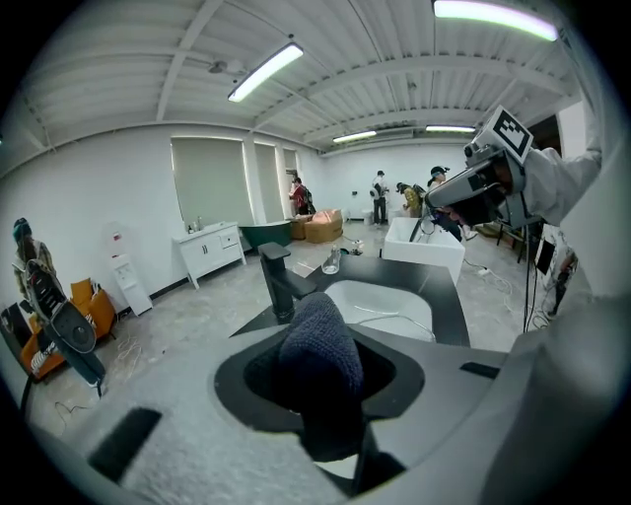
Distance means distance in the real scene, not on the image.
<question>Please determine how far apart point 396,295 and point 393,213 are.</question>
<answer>438 cm</answer>
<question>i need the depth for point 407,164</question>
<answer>351 cm</answer>
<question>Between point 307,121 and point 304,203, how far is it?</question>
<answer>210 cm</answer>
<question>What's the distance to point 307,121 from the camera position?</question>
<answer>283 cm</answer>
